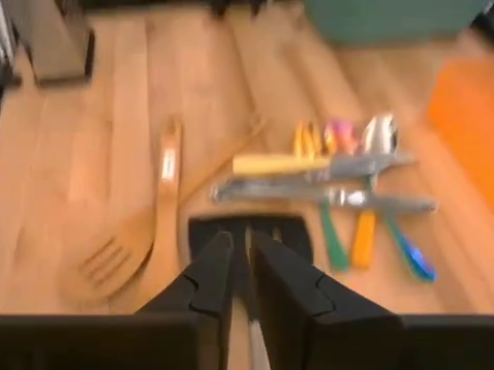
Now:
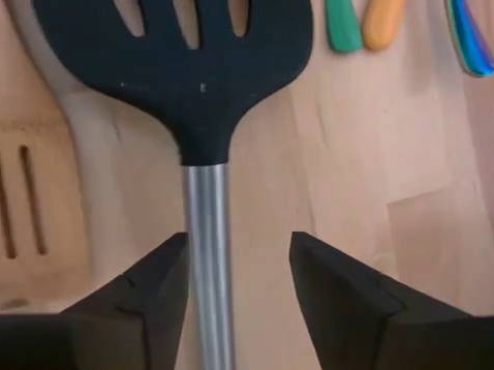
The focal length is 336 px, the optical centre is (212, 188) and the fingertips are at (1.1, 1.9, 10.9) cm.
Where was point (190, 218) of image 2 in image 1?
[251, 351]
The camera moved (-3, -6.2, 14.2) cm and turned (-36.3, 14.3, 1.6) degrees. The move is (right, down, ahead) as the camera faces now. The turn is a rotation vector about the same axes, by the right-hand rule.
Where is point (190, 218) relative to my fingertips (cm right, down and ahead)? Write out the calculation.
In image 1: (251, 351)
Lens distortion: small
Without the rotation = (251, 351) rotated by (36.3, -14.3, -1.6) degrees = (165, 125)
Parallax in y = 125 − 218 = -93 px
Pixels from centre = 125 − 188 = -63 px
Depth = (focal length × move down − pixels from centre × move ahead) ÷ parallax = (336 × (-6.2) − (-63) × 14.2) ÷ (-93) = (-2083.2 − (-894.6)) ÷ (-93) = -1188.6 ÷ (-93) = 12.8 cm
Right of the camera = (x − centre x) × depth ÷ focal length = (190 − 212) × 12.8 ÷ 336 = -0.8 cm
Down from the camera = (y − centre y) × depth ÷ focal length = (218 − 188) × 12.8 ÷ 336 = 1.1 cm
From the fingertips = (right, down, depth) − fingertips = (-0.8, 1.1, 12.8) − (1.1, 1.9, 10.9) = (-1.9, -0.8, 1.9) cm
Is that point where the fingertips would close? no
